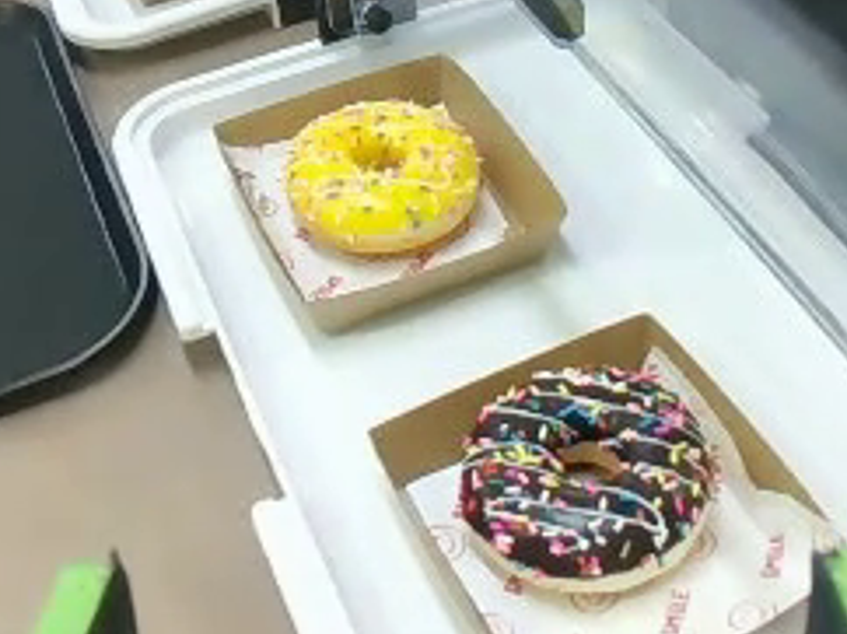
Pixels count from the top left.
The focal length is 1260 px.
Tell me the distance from the viewpoint to the sprinkled chocolate donut at (586, 481). Answer in a sentence.

The sprinkled chocolate donut at (586, 481) sits 44.4 centimeters from the camera.

Would you say the yellow donut at (386, 180) is wider than 5 centimeters?

yes

How much jaw opening does the sprinkled chocolate donut at (586, 481) require? Answer in a sentence.

The sprinkled chocolate donut at (586, 481) has a width of 9.3 centimeters.

